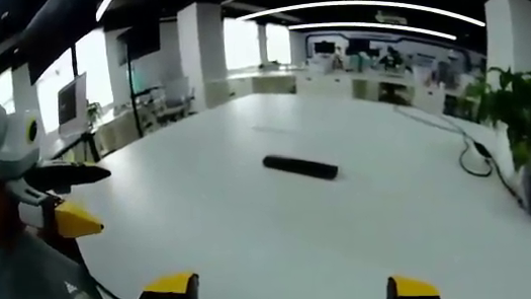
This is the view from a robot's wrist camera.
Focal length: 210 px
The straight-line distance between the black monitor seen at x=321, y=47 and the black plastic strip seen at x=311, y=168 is 502 centimeters.
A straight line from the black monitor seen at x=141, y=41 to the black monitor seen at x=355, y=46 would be 515 centimeters long.
